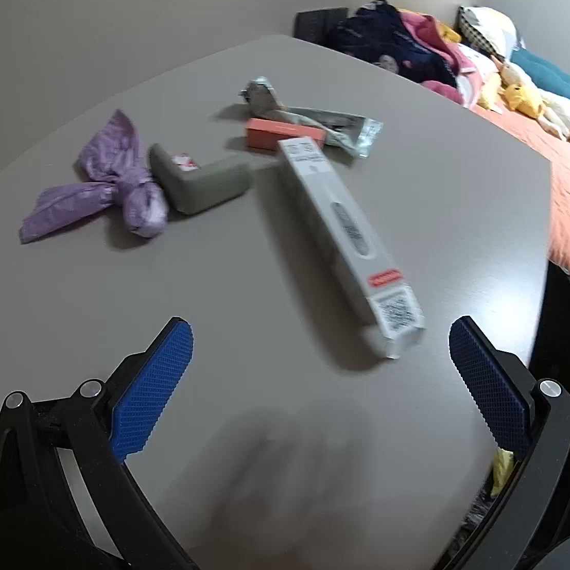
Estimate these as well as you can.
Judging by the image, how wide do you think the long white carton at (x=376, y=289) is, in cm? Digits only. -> 3.4
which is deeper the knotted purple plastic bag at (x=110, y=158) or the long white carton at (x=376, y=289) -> knotted purple plastic bag
